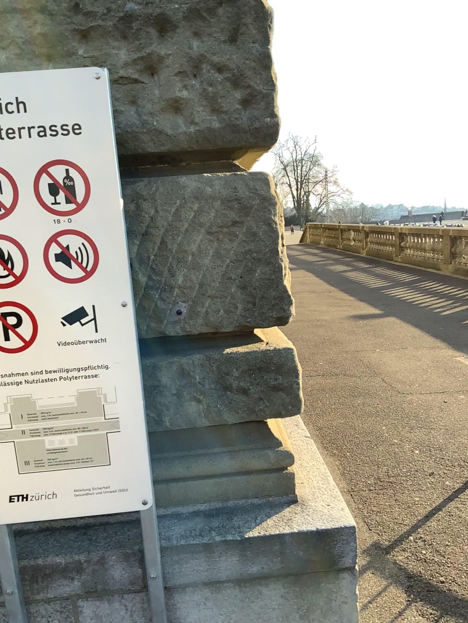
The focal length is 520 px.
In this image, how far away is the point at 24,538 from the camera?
1.36 metres

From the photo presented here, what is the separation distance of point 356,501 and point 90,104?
8.30 ft

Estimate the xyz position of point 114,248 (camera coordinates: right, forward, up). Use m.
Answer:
(-0.28, 1.24, 0.13)

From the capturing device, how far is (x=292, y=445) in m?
1.82

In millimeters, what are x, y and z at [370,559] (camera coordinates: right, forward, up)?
(638, 2404, -1186)

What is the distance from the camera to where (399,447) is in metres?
3.51

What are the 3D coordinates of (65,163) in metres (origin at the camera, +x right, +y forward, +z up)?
(-0.39, 1.21, 0.33)

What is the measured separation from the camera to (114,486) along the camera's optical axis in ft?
4.47

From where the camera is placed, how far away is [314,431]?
3771mm

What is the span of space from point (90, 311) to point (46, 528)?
1.95 ft

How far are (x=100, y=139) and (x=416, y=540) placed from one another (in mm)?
2358

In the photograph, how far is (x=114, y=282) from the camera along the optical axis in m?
1.25

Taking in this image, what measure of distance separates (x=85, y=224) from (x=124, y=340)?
0.98 feet

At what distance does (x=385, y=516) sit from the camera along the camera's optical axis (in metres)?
2.74

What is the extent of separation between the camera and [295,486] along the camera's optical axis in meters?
1.68

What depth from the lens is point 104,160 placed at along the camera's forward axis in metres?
1.20
